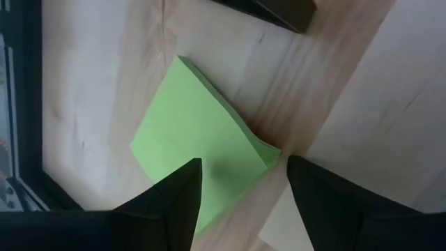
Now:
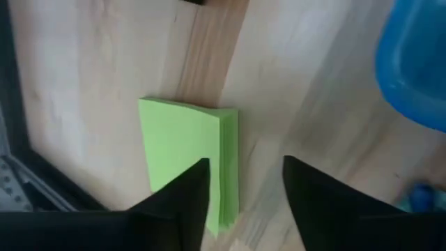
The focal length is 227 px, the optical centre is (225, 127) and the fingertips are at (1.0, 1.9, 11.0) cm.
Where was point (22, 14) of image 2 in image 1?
[54, 17]
